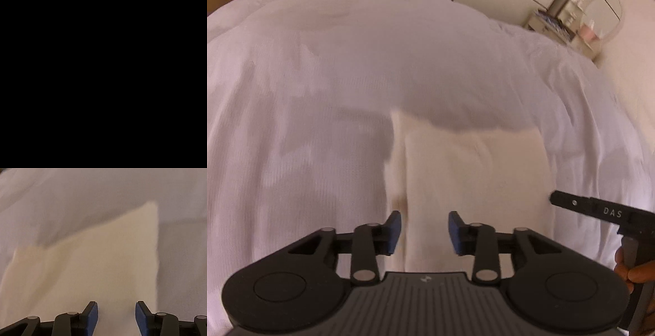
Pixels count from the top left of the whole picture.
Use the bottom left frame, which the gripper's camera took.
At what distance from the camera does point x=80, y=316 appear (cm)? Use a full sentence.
The depth of point x=80, y=316 is 10.0 cm.
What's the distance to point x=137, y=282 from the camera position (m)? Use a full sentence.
Measured from the camera, point x=137, y=282 is 0.208 m away.
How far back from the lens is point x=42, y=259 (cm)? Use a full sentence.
The range from the camera to point x=42, y=259 is 29.9 cm.
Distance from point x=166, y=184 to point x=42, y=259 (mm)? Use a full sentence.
The 3D distance between point x=42, y=259 and point x=166, y=184 comes to 249 mm.
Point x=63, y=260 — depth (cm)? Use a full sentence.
The camera is separated from point x=63, y=260 by 28.0 cm.
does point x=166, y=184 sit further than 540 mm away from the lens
nope
